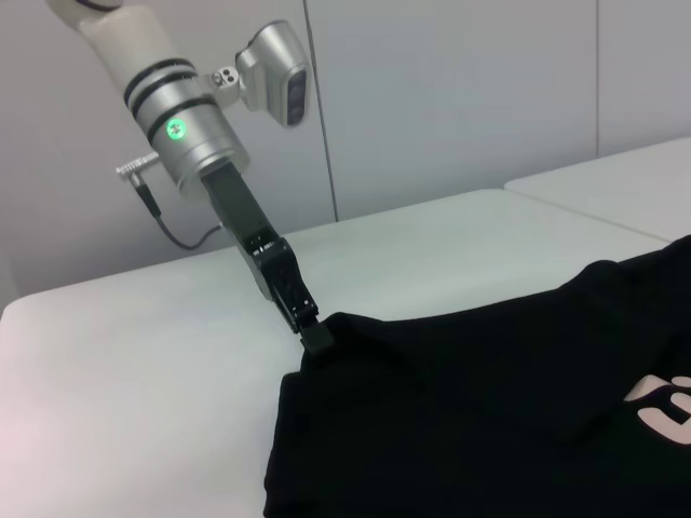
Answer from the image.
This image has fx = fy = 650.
Q: How far away does the pale wall at (454,96) sit from the point where this was shot?
A: 84.0 cm
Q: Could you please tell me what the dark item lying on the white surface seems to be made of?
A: It seems to be made of soft fabric.
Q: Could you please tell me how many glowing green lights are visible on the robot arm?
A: One green light.
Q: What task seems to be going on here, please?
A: A robot arm seems to be gripping or handling a piece of black clothing on a white table.
